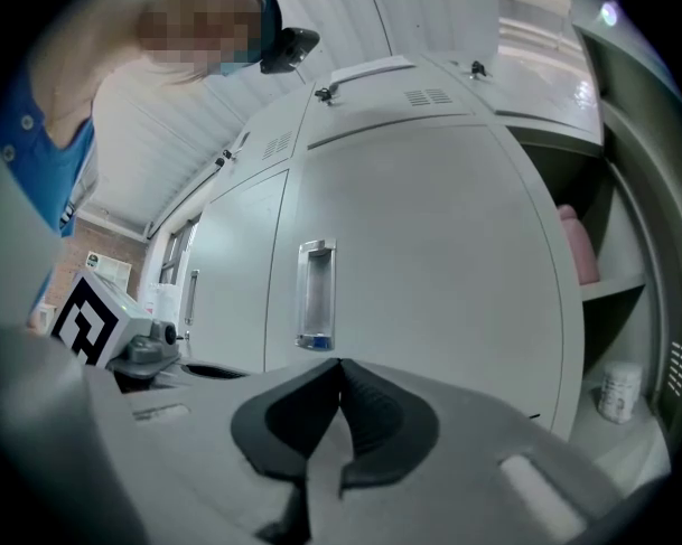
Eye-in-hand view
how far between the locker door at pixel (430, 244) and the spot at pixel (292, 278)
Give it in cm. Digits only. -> 14
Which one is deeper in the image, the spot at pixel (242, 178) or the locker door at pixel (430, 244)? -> spot at pixel (242, 178)
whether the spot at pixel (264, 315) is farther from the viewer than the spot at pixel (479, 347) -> yes
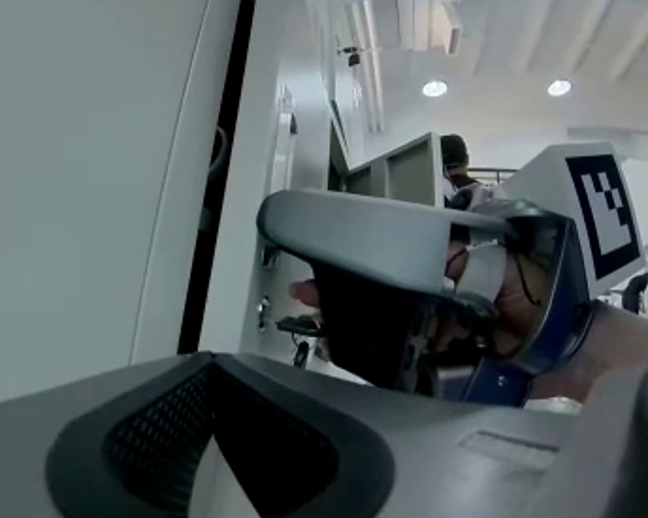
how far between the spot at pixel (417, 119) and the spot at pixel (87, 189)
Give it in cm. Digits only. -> 692
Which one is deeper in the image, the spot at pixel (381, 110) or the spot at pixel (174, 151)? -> spot at pixel (381, 110)
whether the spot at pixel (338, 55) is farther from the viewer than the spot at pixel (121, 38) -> yes
